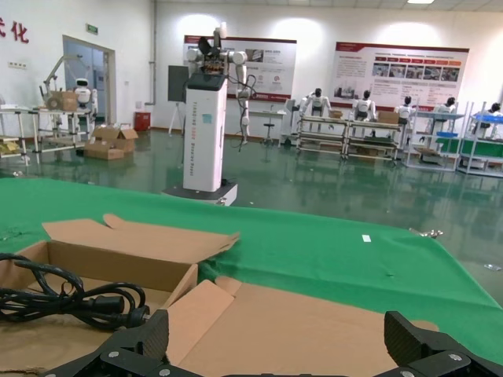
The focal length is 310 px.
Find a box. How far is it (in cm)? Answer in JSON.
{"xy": [387, 117], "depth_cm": 595.4}
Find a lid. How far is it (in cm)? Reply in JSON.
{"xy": [170, 243], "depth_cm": 57.8}
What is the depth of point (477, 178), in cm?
520.5
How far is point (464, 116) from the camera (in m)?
5.627
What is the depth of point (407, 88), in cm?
611.0
